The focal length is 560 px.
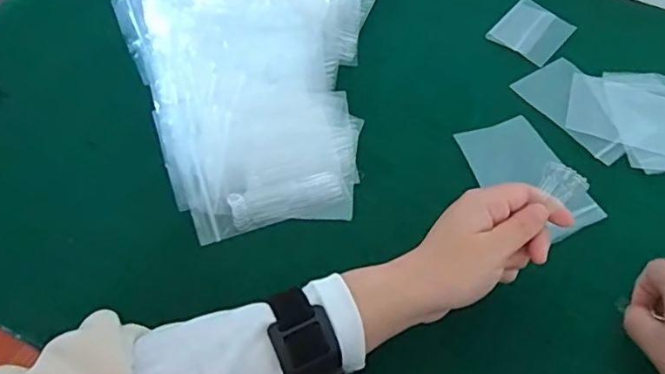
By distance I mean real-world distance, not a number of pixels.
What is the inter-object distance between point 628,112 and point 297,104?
0.312m

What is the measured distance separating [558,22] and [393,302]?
0.397m

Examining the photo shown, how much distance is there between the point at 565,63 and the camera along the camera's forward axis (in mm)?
549

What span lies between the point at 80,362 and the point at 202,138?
193 mm

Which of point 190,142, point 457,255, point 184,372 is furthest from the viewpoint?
point 190,142

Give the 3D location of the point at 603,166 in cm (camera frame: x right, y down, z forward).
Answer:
(23.9, -1.8, 47.9)

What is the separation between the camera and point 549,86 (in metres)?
0.527

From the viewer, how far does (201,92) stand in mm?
455

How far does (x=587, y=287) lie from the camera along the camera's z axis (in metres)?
0.419

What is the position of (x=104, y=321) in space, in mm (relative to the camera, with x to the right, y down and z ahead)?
(-125, 73, 330)

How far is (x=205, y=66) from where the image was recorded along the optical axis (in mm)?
458

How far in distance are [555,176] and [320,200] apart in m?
0.183

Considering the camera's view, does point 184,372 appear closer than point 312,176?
Yes

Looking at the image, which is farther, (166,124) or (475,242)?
(166,124)

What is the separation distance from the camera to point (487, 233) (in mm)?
359

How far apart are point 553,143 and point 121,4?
400 mm

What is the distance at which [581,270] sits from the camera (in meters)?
0.426

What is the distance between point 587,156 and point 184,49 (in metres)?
0.356

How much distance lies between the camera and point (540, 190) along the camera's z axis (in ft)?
1.229

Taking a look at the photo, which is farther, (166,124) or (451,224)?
(166,124)

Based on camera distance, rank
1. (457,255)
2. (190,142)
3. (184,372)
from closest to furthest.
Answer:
(184,372) < (457,255) < (190,142)

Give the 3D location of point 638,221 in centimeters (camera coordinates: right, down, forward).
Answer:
(25.2, 2.9, 44.9)

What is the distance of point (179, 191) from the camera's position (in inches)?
17.59
